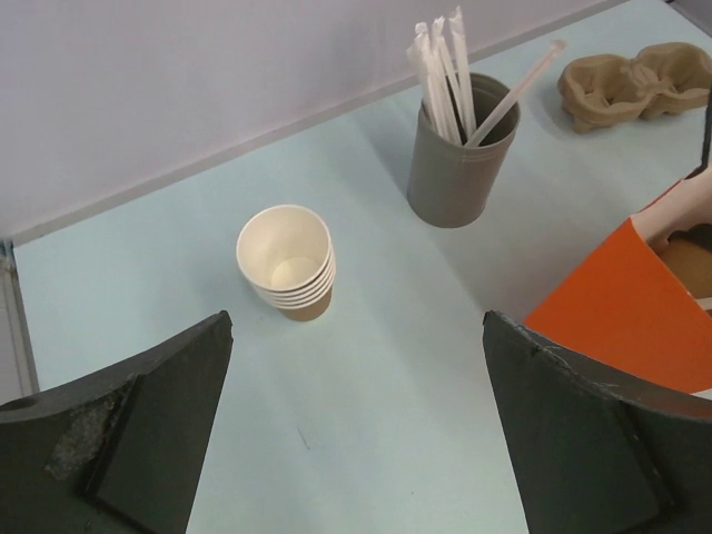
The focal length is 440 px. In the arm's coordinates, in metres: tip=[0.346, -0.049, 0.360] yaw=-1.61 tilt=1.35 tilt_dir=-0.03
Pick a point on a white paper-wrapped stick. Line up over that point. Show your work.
White paper-wrapped stick: at (456, 19)
Spot straight below the gripper: (370, 434)
Error right in the image ≈ 0.096 m
Error up in the image ≈ 0.368 m
Image right, in the arm's axes = (cos(yaw), sin(yaw)) = (cos(-1.61), sin(-1.61)) = (-0.039, -0.999)
Image up, in the arm's axes = (-sin(yaw), cos(yaw)) = (0.999, -0.039)
Move = error right · image right + error up · image up = 0.096 · (-0.039, -0.999) + 0.368 · (0.999, -0.039) = (0.364, -0.110) m
New position = tip + move = (0.346, -0.049) + (0.364, -0.110) = (0.710, -0.159) m
Length of the move = √(0.364² + (-0.110)²) = 0.380 m
Lined up to begin with (within 0.02 m)? 0.380 ≥ 0.02, so no
